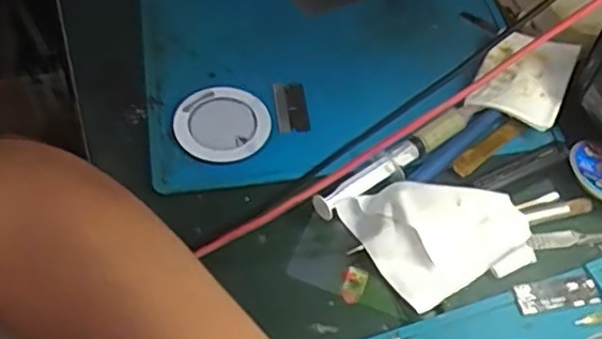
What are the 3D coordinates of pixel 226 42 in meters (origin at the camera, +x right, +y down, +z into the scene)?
(-0.050, -0.086, 0.444)

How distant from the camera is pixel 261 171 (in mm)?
384

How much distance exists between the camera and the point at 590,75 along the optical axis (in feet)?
1.26

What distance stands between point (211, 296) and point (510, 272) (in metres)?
0.17

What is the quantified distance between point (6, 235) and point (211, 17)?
222 mm

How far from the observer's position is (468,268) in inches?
13.82

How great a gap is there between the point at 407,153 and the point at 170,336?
7.43 inches

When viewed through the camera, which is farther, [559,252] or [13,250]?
[559,252]

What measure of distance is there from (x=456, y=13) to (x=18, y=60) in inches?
38.35

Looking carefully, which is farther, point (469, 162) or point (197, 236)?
point (469, 162)

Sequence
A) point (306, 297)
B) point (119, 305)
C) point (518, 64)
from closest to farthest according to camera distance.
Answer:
point (119, 305) → point (306, 297) → point (518, 64)

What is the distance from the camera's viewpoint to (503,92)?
40.9cm

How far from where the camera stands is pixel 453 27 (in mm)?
472

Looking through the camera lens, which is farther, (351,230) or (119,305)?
(351,230)

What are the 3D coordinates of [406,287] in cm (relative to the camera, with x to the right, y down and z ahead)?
(5.4, 6.0, 33.8)

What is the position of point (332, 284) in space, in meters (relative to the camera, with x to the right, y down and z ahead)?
(0.016, 0.059, 0.343)

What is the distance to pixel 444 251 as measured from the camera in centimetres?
35.0

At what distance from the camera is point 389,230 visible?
0.34 m

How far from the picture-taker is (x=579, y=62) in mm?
407

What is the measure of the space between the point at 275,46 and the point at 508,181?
183mm

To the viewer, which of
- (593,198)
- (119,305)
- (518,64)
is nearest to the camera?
(119,305)

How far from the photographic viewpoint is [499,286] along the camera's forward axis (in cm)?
34.6

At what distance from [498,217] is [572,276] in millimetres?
47
